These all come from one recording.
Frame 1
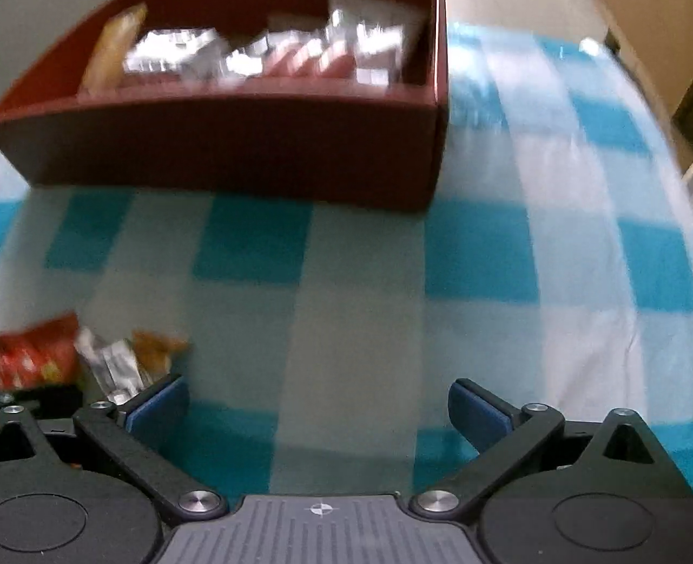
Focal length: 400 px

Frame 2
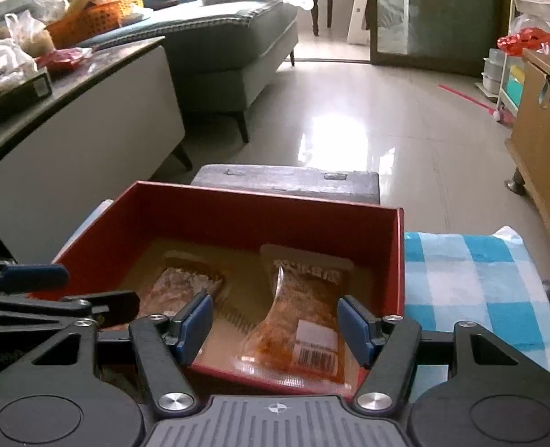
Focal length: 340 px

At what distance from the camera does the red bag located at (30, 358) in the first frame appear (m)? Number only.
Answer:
0.150
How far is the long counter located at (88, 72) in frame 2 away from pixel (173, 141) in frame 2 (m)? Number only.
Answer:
0.328
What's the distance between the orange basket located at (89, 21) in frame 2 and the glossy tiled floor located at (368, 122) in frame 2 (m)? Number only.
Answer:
1.075
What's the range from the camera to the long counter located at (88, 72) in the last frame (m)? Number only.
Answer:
0.540
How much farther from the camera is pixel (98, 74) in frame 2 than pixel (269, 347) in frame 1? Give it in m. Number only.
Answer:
0.359
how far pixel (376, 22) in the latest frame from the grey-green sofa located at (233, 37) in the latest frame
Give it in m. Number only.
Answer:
1.122
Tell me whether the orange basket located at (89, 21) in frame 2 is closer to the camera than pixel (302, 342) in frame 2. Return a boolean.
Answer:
false
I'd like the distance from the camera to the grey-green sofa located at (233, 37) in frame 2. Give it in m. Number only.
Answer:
0.783
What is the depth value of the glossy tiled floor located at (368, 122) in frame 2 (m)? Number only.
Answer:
1.102
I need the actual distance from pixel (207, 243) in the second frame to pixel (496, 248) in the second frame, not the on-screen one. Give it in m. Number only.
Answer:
0.322
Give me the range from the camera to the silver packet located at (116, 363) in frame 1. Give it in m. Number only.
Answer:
0.150
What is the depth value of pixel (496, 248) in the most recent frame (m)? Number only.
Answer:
0.316
